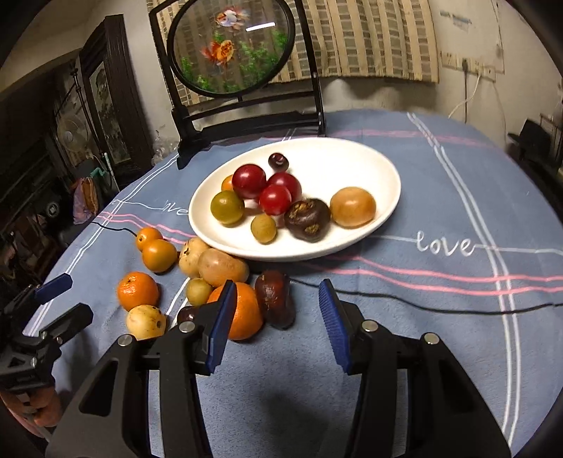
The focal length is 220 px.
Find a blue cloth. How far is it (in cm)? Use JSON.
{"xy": [458, 191], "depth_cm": 20.7}
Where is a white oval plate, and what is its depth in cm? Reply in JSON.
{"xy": [325, 166], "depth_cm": 30.4}
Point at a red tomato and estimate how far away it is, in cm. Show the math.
Pixel: (274, 197)
Opposite edges: (259, 200), (291, 200)
Apparent span = 291 − 259 = 32 px
Real span ≈ 3.1 cm
Depth = focal length × real span / apparent span = 220 × 3.1 / 32 = 21.3 cm
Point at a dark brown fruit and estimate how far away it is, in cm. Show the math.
Pixel: (308, 218)
Opposite edges: (285, 212), (328, 224)
Apparent span = √((328 − 285)² + (224 − 212)²) = 45 px
Real span ≈ 4.3 cm
Depth = focal length × real span / apparent span = 220 × 4.3 / 45 = 21.0 cm
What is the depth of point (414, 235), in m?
0.18
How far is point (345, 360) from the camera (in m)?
0.07
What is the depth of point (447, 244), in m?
0.16
